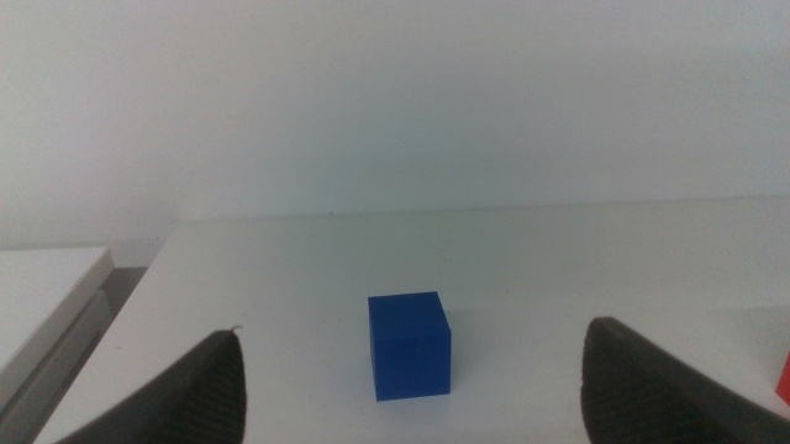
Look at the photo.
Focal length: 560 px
[INFO] distance, fingertips to the blue cube @ (410,345) (centimeters): 24.1
